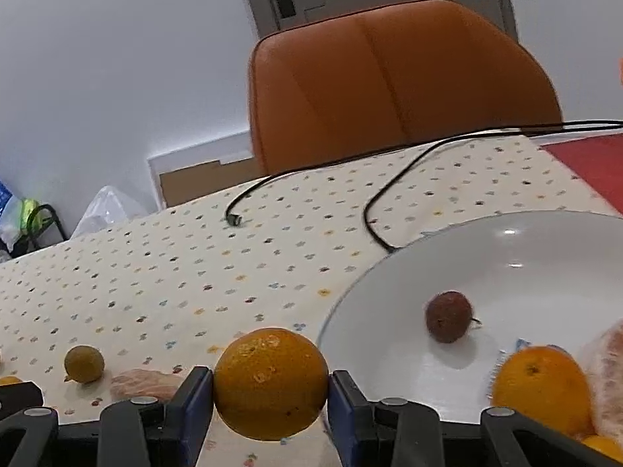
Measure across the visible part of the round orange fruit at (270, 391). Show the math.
Physical size ≈ 3.1 cm
Endpoints: (270, 328), (270, 440)
Size in the image = 440 - 328 = 112 px
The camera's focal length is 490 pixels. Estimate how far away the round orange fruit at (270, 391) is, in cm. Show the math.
Depth = focal length × physical size / size in the image = 490 × 3.1 / 112 = 13.6 cm
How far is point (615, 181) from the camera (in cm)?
34.3
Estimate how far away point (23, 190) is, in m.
1.853
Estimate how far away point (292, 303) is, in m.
0.323
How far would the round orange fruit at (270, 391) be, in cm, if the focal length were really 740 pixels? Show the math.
Depth = focal length × physical size / size in the image = 740 × 3.1 / 112 = 20.5 cm
